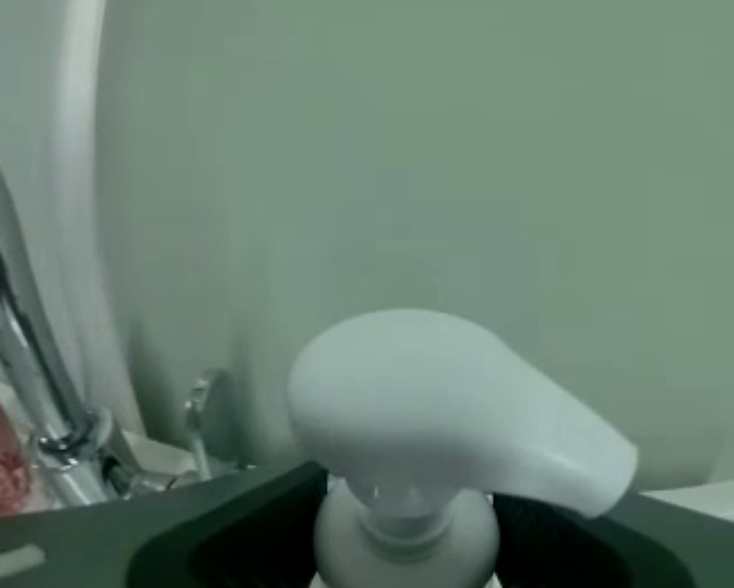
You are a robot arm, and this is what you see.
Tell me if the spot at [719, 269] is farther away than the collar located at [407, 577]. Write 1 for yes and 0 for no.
1
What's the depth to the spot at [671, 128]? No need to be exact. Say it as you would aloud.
nineteen centimetres
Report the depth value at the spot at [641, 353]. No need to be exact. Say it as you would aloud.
twenty-four centimetres
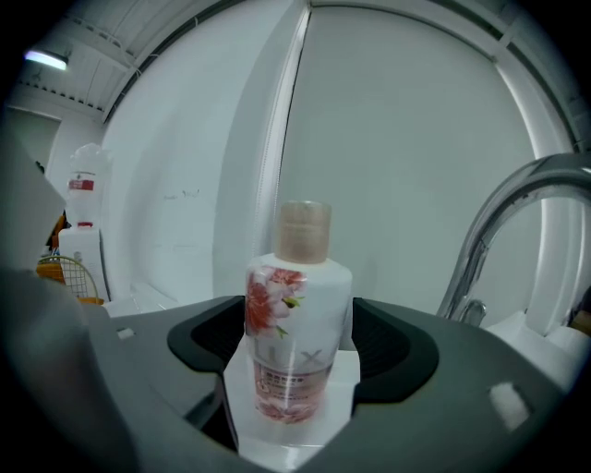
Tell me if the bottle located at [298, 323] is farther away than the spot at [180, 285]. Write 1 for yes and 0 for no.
0
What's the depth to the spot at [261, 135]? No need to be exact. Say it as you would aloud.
twenty-four centimetres
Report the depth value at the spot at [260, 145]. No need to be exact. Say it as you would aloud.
twenty-five centimetres
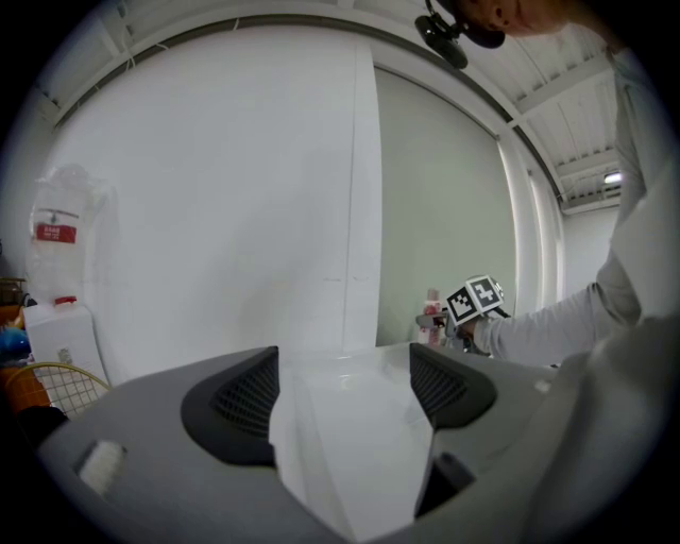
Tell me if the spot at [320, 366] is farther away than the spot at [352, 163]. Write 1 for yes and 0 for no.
0
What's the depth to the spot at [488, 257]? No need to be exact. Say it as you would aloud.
seventy-nine centimetres
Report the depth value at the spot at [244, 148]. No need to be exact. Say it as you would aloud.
thirty-four centimetres
